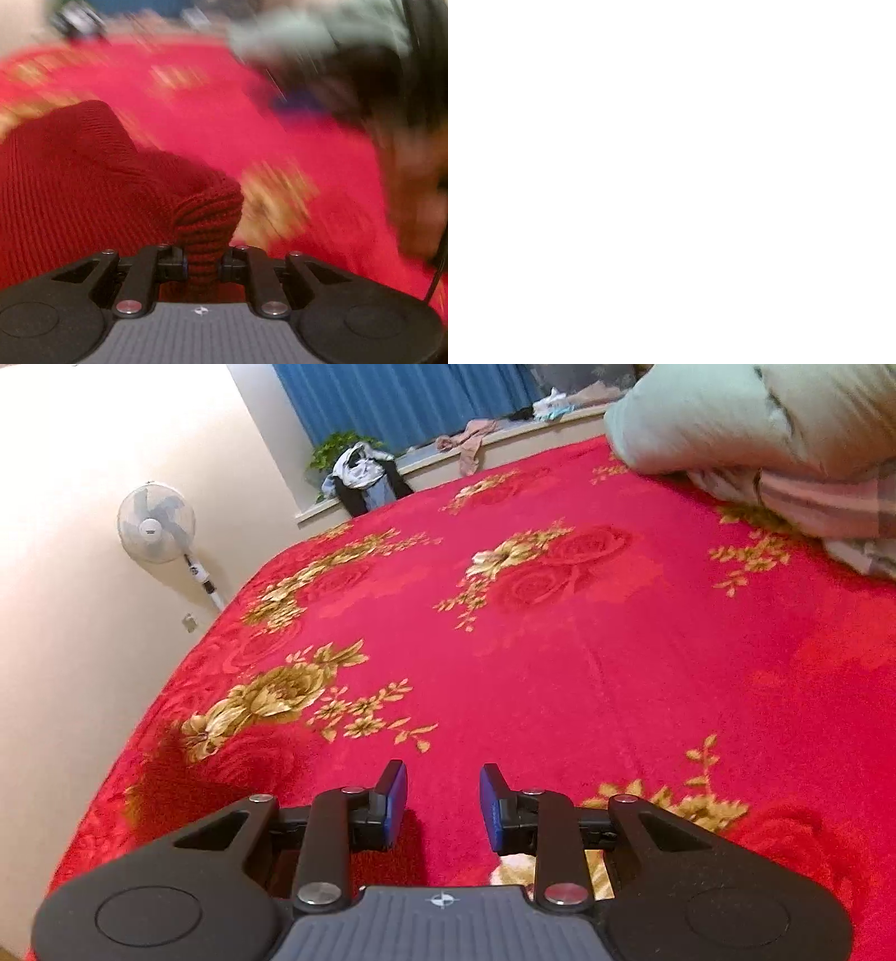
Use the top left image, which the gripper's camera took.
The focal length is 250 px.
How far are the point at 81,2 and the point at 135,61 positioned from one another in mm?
1501

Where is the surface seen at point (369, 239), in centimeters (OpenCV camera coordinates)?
(22.9, 9.1, 33.7)

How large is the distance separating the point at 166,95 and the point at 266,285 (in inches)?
23.58

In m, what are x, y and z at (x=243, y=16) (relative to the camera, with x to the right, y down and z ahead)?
(0.230, -1.649, 2.118)

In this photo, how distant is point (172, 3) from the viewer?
2267mm

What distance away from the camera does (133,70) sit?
724mm

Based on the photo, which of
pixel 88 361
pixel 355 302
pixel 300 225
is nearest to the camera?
pixel 88 361

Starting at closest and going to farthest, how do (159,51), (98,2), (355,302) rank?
(355,302) < (159,51) < (98,2)

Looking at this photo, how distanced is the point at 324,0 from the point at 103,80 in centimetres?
170.8

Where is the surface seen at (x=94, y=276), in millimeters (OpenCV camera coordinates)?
(-42, 32, 70)

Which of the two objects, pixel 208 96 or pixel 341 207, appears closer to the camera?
pixel 341 207

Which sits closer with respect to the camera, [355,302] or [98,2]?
[355,302]

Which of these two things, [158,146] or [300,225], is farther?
[158,146]

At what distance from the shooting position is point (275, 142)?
50.6 cm

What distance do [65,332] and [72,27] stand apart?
222.4cm

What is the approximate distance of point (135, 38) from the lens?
1239 millimetres

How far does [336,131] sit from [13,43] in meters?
2.420

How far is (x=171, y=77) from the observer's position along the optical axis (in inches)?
28.14

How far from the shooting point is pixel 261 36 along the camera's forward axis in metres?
0.944

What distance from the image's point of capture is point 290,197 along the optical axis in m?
0.376

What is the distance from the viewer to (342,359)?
40 mm

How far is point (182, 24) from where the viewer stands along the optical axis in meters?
1.881

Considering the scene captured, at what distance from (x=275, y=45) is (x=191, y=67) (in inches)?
13.57
